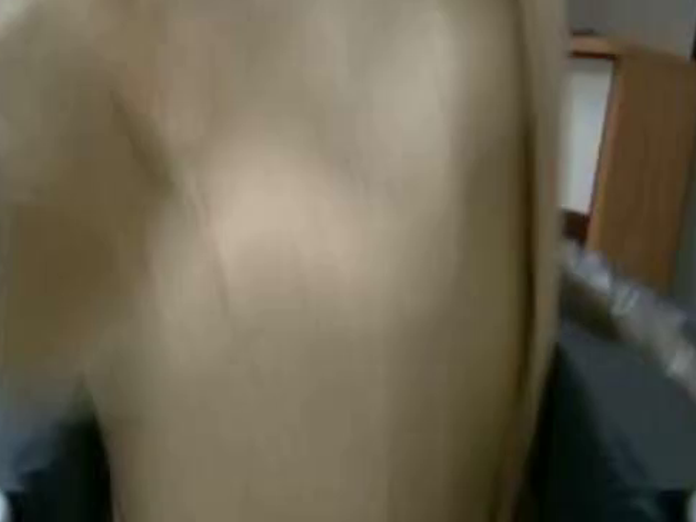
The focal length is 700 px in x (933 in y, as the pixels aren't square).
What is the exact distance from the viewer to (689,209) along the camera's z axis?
114.0 centimetres

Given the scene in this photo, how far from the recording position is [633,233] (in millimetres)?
996

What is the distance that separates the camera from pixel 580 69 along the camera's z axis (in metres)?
0.907

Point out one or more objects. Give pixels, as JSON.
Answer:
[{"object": "crumpled brown paper bag", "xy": [293, 312]}]

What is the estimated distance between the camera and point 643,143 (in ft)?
3.154

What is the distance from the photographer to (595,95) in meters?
0.903
